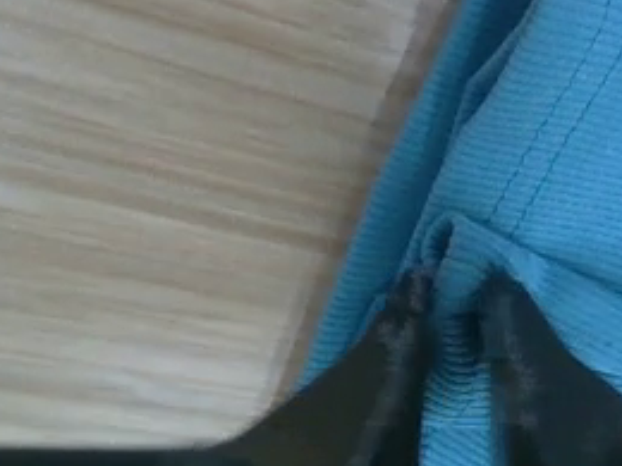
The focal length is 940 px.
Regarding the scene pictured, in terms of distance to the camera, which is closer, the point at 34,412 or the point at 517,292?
the point at 517,292

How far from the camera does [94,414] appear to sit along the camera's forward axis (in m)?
0.162

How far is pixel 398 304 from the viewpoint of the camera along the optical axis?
131mm

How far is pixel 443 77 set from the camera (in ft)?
0.469

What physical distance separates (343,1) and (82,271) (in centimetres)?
5.7

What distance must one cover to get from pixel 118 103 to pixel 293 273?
0.038 metres

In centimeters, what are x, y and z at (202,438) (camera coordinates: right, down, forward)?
(-1.8, 3.5, 16.7)

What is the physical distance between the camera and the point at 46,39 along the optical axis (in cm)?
13.8

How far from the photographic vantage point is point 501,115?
141 millimetres

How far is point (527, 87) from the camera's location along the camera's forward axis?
0.139 metres

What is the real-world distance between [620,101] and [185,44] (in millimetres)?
68

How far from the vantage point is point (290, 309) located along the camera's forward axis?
0.523 feet

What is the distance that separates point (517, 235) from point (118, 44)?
68 mm

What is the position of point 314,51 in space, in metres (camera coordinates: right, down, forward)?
(0.001, -0.027, 0.143)

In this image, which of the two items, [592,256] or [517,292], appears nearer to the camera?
[517,292]

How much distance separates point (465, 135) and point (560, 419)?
2.52 inches

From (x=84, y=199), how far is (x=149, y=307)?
20 mm

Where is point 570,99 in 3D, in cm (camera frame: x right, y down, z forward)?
(4.1, -2.1, 14.3)

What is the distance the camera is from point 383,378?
10.2cm

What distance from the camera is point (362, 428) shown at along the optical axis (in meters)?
0.088

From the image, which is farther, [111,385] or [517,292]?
[111,385]
